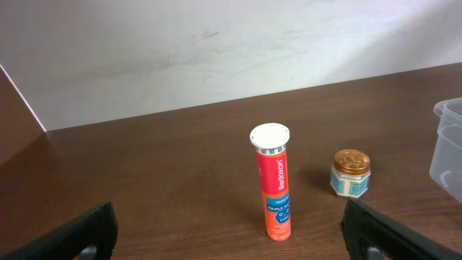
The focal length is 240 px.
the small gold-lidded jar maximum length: 59 mm
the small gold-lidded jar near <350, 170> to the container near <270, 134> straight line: 134 mm
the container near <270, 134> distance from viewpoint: 200 mm
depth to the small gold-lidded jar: 271 mm
